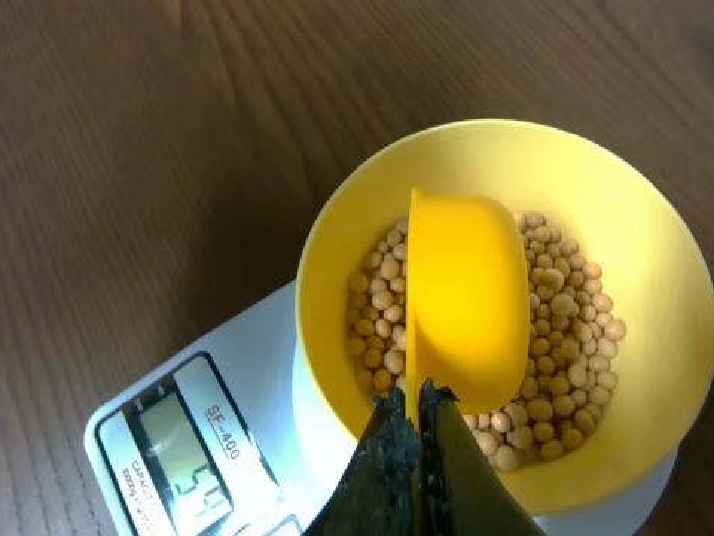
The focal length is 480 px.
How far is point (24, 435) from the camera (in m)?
0.208
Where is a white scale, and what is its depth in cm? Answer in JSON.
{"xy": [219, 445], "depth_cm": 18.6}
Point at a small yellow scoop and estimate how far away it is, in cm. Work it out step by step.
Pixel: (467, 291)
Edge pixels: (467, 197), (467, 413)
Span in the image = 413 - 197 = 216 px
True span: about 5.4 cm
Distance = focal length * true span / span in the image = 480 * 5.4 / 216 = 12.0 cm
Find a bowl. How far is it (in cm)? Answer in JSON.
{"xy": [519, 163], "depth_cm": 16.7}
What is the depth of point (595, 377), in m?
0.165
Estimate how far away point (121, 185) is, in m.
0.255
